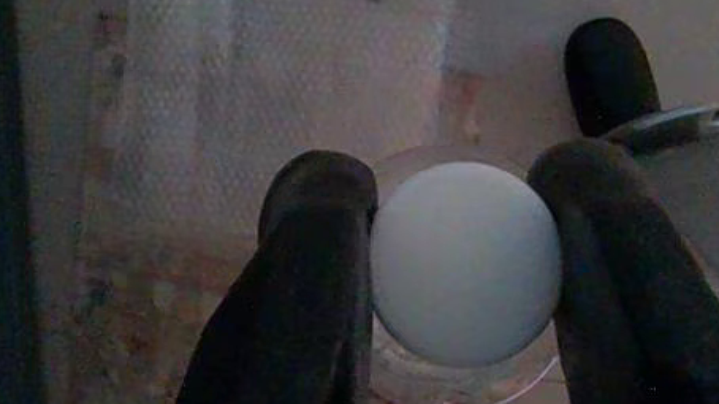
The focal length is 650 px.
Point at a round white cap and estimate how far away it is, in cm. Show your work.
Location: (464, 260)
Opposite edges: (467, 162), (467, 366)
Apparent size = 366 - 162 = 204 px
True size ≈ 2.7 cm
Depth = focal length × true size / apparent size = 650 × 2.7 / 204 = 8.6 cm
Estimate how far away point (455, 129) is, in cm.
60.2
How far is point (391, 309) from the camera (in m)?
0.087
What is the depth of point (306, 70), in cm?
59.7
